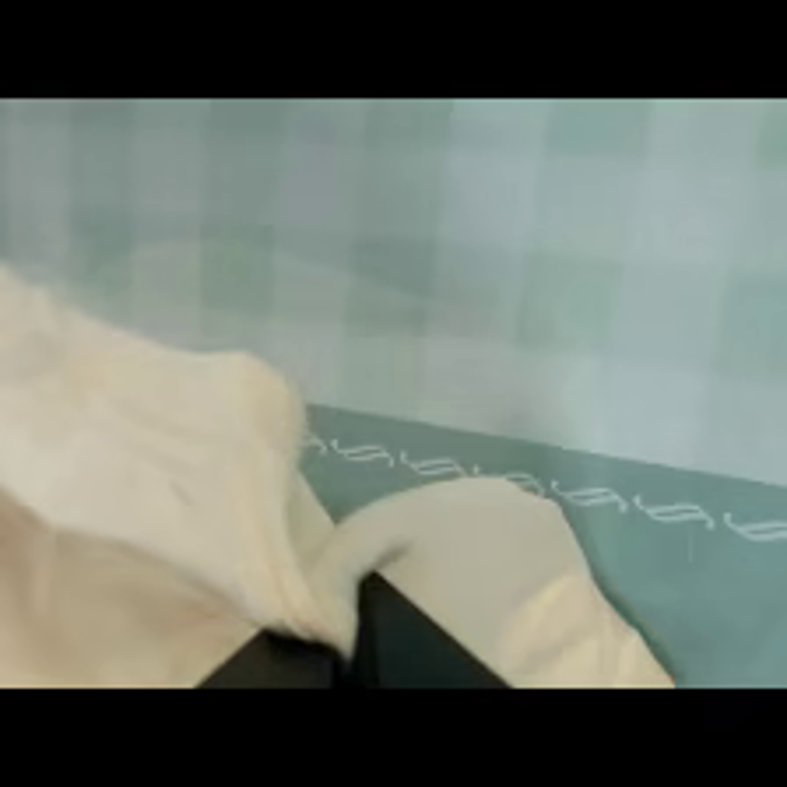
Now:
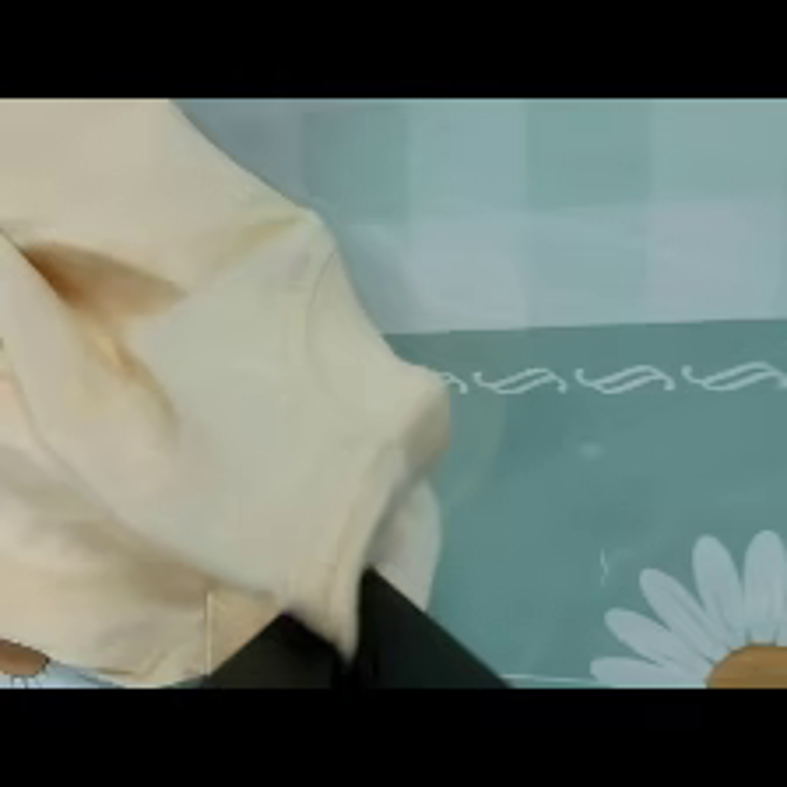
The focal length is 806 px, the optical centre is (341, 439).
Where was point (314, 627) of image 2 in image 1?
on the gripper
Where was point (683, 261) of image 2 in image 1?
out of view
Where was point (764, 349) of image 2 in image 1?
out of view
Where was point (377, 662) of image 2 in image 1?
on the gripper
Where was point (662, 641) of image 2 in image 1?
out of view
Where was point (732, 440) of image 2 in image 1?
out of view
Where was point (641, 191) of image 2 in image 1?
out of view
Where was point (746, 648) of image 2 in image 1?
out of view
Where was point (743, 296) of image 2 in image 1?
out of view
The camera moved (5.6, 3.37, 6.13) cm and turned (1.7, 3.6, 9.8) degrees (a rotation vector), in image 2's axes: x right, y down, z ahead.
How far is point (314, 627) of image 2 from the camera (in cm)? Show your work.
In image 1: it moves with the camera, so can't triangulate
Estimated depth ≈ 15.7 cm
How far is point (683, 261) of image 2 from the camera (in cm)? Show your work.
In image 1: out of view, so can't triangulate
Estimated depth ≈ 26.8 cm
